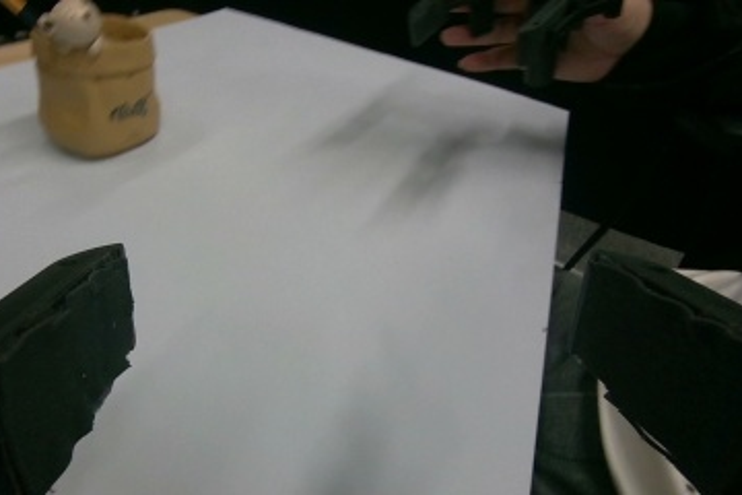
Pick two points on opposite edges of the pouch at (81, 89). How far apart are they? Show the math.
Physical span ≈ 7.4 cm
Endpoints: (40, 94), (153, 82)
Apparent span = √((153 - 40)² + (94 - 82)²) = 114 px
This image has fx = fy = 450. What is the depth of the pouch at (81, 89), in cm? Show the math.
Depth = focal length · physical span / apparent span = 450 · 7.4 / 114 = 29.2 cm
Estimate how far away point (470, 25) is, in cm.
34.0
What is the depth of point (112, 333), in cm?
8.2
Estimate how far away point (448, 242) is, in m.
0.301
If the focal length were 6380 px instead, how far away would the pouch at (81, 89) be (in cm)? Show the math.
Depth = focal length · physical span / apparent span = 6380 · 7.4 / 114 = 414.1 cm
